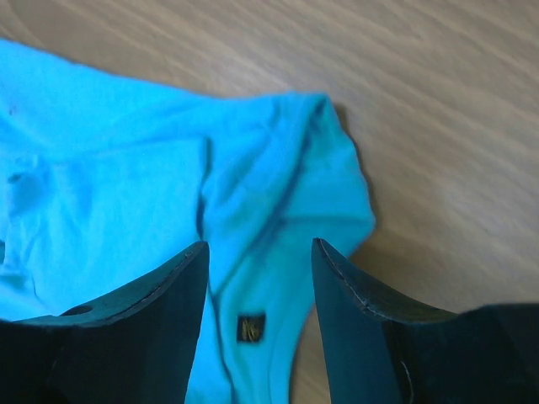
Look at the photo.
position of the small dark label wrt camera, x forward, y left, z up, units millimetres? 198, 12, -72
